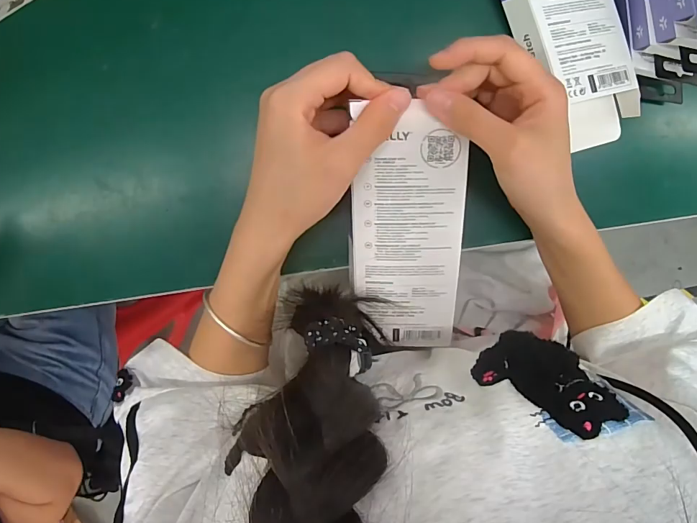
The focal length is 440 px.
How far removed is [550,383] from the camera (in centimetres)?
20.7

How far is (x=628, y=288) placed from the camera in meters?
0.294

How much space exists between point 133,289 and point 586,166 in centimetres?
38.3

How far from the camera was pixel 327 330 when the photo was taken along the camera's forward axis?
24.7 cm

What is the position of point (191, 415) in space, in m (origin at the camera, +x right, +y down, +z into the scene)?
(-0.105, 0.101, 0.267)

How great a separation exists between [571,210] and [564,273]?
0.062m

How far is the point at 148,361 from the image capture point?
32.7 cm

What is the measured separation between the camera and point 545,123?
21.8cm

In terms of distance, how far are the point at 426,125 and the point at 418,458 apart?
17.7 centimetres

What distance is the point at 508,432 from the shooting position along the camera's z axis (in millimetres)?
188

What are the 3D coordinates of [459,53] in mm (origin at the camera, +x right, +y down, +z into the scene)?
(58, -113, 214)

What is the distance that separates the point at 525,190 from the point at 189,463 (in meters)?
0.249

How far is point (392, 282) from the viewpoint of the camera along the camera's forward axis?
30.0 centimetres

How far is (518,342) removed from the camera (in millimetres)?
249

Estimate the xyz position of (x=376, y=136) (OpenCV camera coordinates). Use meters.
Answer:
(0.015, -0.068, 0.234)

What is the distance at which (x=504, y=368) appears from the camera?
0.225 meters
